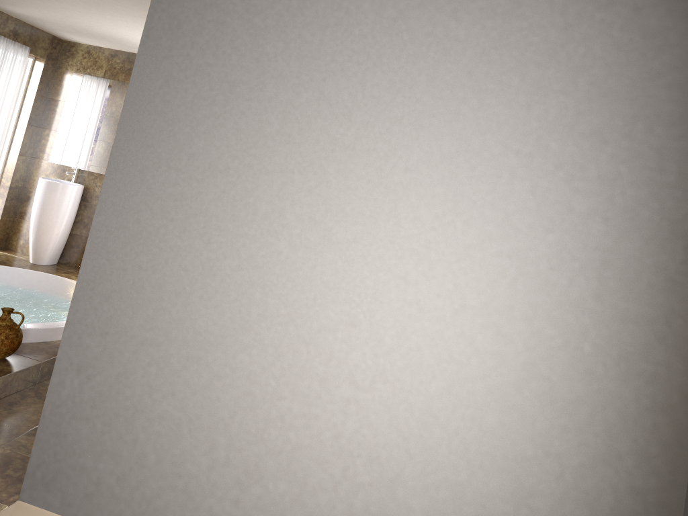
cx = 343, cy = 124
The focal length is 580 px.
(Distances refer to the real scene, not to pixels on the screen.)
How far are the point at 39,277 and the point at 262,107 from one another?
3775 mm

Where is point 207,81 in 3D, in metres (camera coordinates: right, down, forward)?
(-0.57, -0.18, 2.41)

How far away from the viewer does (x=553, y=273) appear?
2.08m

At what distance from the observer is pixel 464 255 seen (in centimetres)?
214

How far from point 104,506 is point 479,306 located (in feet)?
5.30

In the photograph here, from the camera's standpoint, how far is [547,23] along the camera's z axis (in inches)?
87.3

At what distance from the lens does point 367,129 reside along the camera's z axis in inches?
89.3

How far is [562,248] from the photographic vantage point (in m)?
2.09

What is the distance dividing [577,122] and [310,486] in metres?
1.64

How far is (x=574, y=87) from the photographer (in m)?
2.17

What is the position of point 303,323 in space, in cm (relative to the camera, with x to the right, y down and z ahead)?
(-15, 75, 219)

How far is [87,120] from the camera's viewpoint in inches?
264

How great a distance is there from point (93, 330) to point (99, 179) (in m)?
4.60

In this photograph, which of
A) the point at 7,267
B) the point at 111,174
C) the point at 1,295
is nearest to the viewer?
the point at 111,174

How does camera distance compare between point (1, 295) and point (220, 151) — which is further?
point (1, 295)

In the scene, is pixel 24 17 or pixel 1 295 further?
pixel 24 17

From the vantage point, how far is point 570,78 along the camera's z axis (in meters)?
2.17

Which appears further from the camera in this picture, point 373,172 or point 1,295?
point 1,295

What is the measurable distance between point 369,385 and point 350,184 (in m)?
0.74

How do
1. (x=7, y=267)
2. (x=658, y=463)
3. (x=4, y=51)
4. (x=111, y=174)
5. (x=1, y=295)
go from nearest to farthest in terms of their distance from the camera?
(x=658, y=463), (x=111, y=174), (x=1, y=295), (x=7, y=267), (x=4, y=51)

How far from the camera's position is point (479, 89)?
2220mm

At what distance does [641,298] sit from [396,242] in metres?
0.87

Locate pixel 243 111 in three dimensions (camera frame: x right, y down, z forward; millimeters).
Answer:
(-408, -51, 2360)
